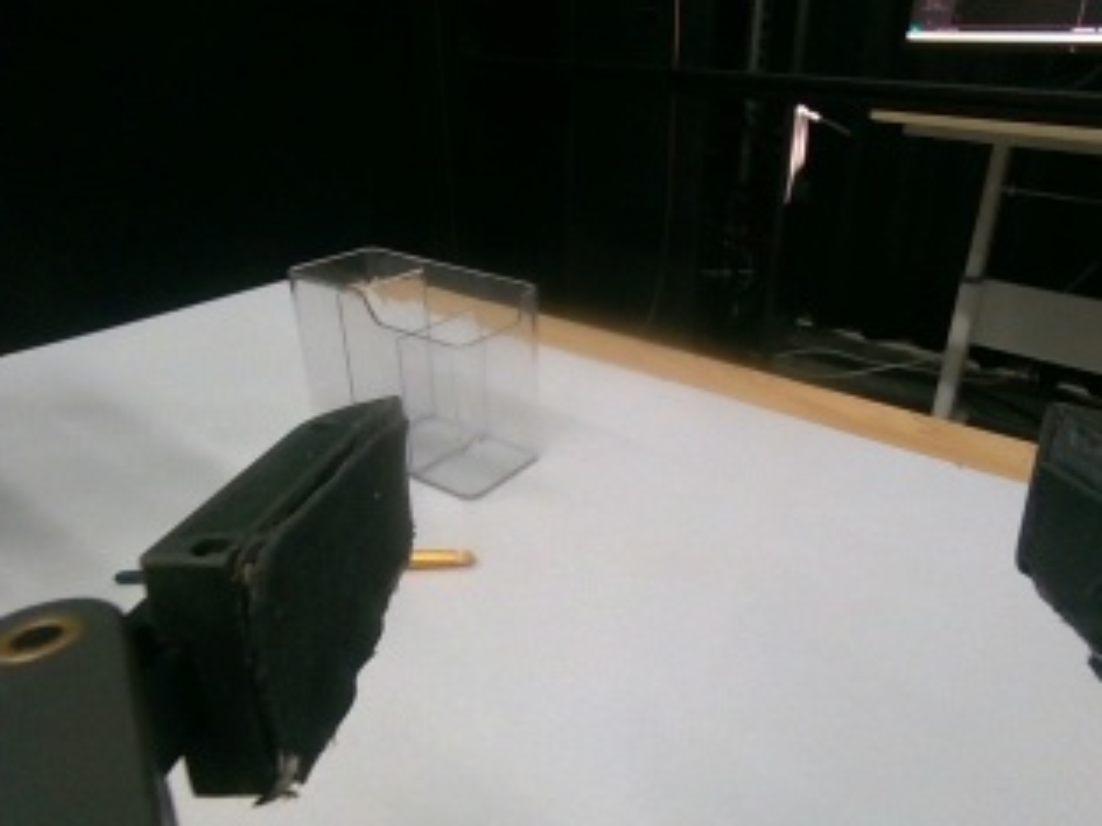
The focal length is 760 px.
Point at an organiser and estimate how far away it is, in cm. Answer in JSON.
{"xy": [418, 369], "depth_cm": 37.3}
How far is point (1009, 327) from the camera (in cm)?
162.4
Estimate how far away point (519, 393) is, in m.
0.400
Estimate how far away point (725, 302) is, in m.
2.096
